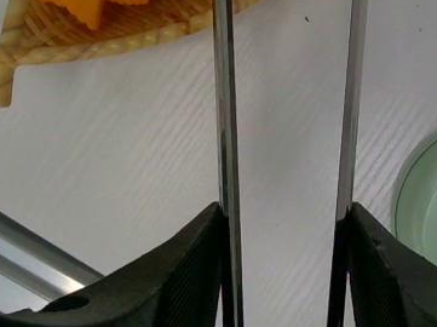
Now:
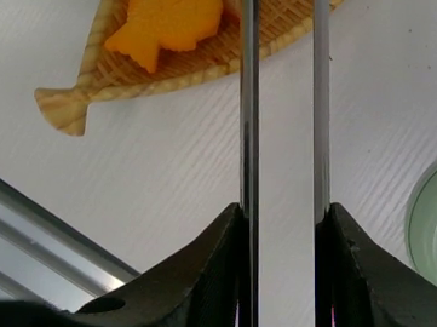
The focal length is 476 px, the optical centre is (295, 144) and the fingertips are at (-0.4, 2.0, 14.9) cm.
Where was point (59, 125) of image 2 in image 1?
out of view
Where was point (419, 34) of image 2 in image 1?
out of view
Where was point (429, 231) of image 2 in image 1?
[418, 218]
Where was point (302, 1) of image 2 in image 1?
out of view
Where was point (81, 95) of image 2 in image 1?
[5, 56]
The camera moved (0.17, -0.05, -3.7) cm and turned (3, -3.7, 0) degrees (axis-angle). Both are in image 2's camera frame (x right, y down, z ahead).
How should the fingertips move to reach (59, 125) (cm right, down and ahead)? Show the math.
Match in image 1: out of view, so can't triangulate
Depth by eye ≈ 23.3 cm
Right of the camera = (x − centre x) × depth ÷ focal length = (59 − 295) × 23.3 ÷ 476 = -11.6 cm
Down from the camera = (y − centre y) × depth ÷ focal length = (125 − 144) × 23.3 ÷ 476 = -0.9 cm
From the fingertips = (right, down, depth) − fingertips = (-11.6, -0.9, 23.3) − (-0.4, 2.0, 14.9) = (-11.2, -2.9, 8.4) cm
Between the fingers? no
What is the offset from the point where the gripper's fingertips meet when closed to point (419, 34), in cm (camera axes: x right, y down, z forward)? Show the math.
Match in image 1: out of view, so can't triangulate
Depth by eye ≈ 27.9 cm
Right of the camera = (x − centre x) × depth ÷ focal length = (419 − 295) × 27.9 ÷ 476 = 7.3 cm
Down from the camera = (y − centre y) × depth ÷ focal length = (34 − 144) × 27.9 ÷ 476 = -6.4 cm
From the fingertips = (right, down, depth) − fingertips = (7.3, -6.4, 27.9) − (-0.4, 2.0, 14.9) = (7.7, -8.4, 13.0) cm
Between the fingers? no
